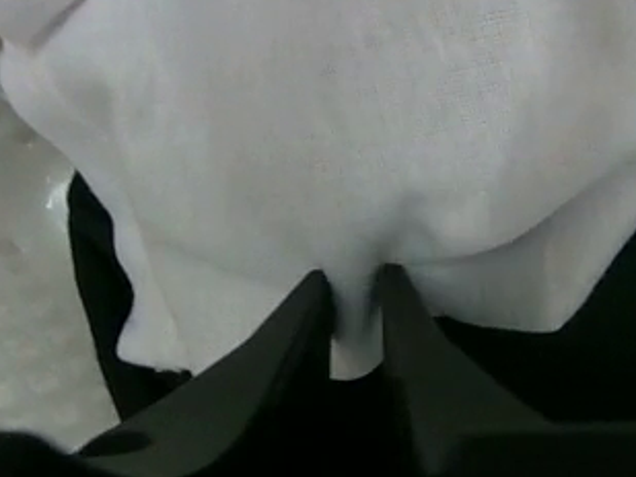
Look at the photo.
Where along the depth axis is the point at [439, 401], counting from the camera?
3.4 in.
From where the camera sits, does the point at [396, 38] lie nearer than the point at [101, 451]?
No.
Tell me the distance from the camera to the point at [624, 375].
5.1 in.
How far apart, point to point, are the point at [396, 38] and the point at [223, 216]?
1.9 in.
